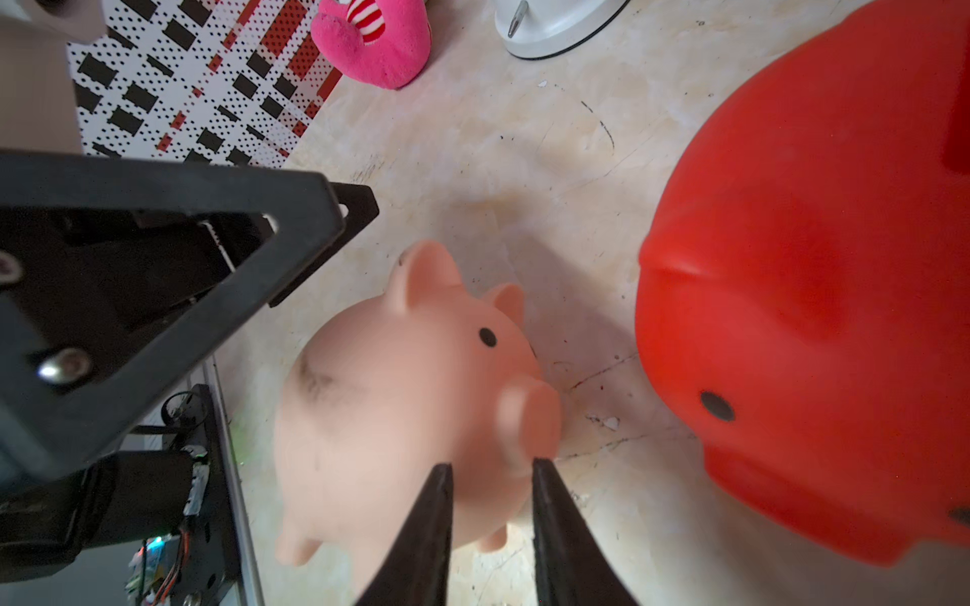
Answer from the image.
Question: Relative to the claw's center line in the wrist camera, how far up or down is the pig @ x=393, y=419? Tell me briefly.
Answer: Target offset 0.016 meters up.

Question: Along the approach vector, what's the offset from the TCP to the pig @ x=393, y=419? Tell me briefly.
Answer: Roughly 0.009 meters.

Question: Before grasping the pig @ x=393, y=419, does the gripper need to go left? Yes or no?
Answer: Yes.

